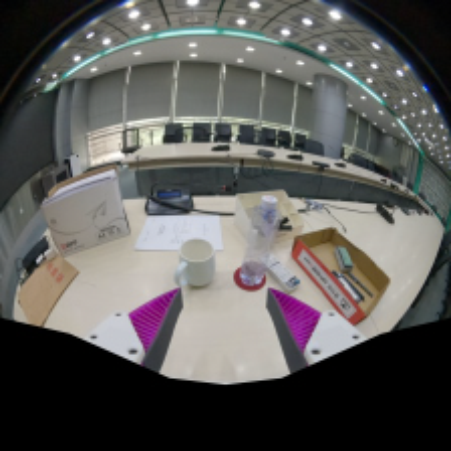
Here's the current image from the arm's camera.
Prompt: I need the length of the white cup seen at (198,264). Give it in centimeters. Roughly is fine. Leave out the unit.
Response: 11

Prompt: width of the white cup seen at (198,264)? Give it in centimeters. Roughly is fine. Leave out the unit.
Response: 8

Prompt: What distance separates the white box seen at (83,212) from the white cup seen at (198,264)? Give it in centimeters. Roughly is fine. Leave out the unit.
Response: 42

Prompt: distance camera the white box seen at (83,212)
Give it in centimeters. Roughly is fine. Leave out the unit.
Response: 42

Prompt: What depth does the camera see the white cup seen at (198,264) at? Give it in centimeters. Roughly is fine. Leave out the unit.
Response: 38

